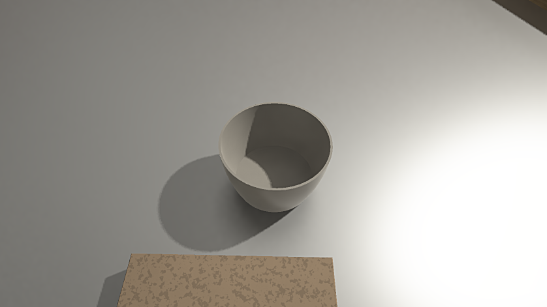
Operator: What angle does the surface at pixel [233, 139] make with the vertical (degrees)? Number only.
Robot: 10
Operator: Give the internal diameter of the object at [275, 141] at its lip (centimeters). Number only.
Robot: 12
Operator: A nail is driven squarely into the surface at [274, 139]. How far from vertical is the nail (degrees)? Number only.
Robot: 74
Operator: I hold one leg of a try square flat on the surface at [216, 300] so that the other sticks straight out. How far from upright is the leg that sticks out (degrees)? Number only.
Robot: 0
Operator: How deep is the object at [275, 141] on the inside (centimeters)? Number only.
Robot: 7
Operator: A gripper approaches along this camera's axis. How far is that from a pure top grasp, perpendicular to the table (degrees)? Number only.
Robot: 38
